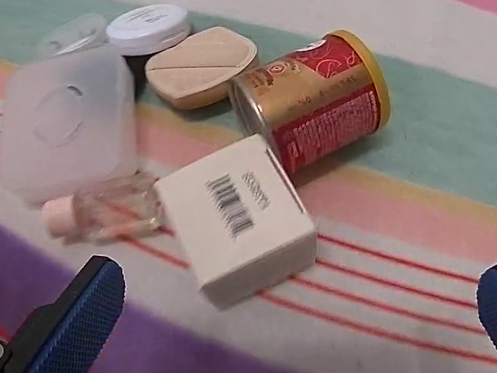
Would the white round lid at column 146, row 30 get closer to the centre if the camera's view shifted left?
yes
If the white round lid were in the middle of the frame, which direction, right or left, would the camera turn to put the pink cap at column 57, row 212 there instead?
left
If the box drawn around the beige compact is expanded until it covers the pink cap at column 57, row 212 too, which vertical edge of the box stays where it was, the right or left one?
right
